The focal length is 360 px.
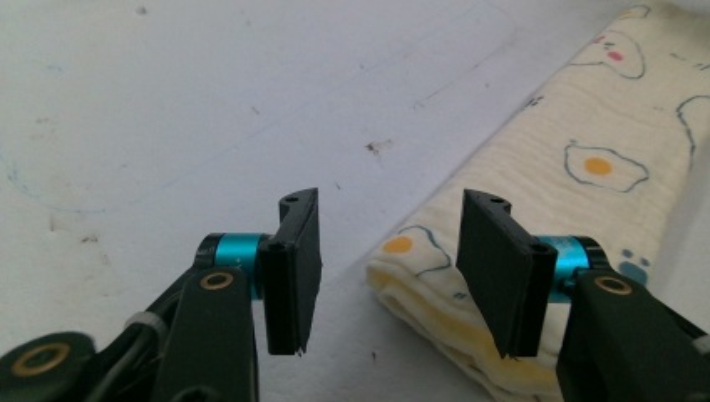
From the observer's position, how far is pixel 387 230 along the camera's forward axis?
14.4 centimetres

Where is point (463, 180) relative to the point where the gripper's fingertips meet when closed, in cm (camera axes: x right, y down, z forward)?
(3.0, -1.5, 2.0)

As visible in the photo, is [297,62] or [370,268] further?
[297,62]

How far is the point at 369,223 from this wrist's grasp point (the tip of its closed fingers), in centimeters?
3.1

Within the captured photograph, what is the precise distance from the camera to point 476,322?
93mm

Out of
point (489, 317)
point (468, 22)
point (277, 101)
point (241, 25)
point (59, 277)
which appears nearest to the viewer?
point (489, 317)

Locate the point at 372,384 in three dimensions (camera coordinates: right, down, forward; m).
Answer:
(0.005, 0.057, 0.112)

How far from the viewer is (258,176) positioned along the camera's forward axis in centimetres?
15.0

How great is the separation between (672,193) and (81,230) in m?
0.230

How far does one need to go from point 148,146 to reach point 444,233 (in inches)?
4.94

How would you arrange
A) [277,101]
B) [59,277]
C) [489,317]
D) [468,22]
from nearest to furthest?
[489,317]
[59,277]
[277,101]
[468,22]

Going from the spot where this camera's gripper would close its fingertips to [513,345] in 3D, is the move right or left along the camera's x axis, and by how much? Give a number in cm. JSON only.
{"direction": "right", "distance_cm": 2.3}

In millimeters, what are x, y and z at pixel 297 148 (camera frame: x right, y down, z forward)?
(-26, -23, 161)

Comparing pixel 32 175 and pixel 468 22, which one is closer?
pixel 32 175

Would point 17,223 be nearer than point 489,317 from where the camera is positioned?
No

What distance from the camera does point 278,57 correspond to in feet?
0.639

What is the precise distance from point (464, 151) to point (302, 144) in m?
0.076

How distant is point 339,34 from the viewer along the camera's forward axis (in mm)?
215

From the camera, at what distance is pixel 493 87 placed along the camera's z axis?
20.4 centimetres

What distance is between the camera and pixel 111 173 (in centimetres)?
14.2

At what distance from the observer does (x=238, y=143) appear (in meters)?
0.159

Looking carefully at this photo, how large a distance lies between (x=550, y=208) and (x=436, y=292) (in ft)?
0.178

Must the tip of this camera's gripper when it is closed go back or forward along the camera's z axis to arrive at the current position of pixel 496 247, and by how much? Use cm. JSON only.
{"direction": "back", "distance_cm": 3.3}

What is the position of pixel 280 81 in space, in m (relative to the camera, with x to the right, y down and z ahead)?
(-0.038, -0.061, 0.185)

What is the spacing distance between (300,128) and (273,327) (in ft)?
0.364

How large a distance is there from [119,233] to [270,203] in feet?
0.176

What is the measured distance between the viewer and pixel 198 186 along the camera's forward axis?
14.4 centimetres
